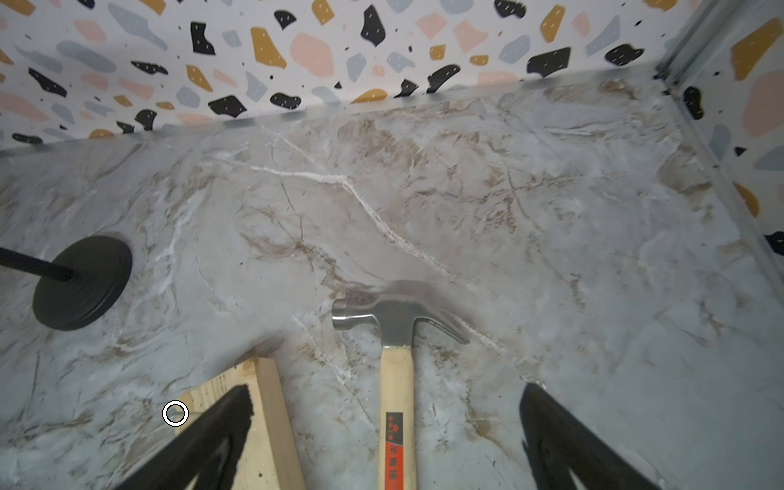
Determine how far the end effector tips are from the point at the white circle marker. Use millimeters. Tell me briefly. Estimated at 247 mm.
